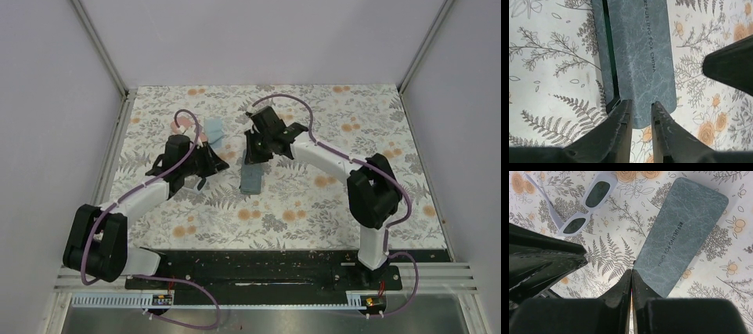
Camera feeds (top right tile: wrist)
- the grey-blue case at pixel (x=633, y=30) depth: 22.5 centimeters
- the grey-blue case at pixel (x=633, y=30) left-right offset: left by 0.8 centimeters
